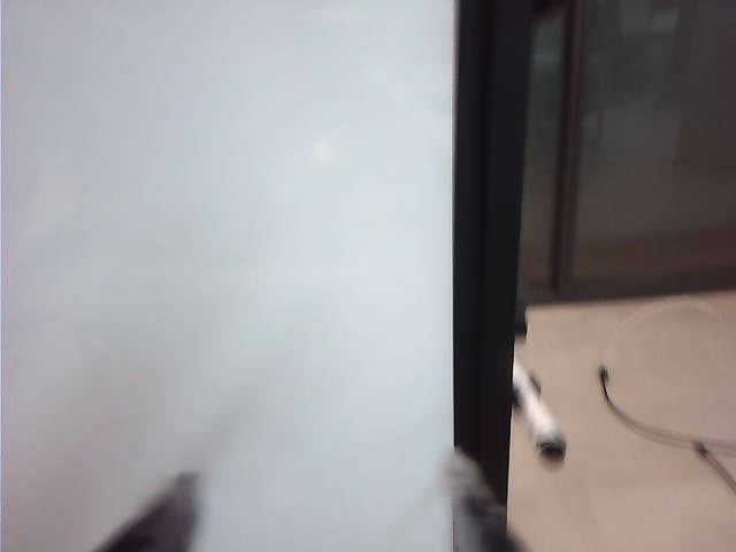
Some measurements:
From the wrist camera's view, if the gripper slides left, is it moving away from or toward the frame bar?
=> away from
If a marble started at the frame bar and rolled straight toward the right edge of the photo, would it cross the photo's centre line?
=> no
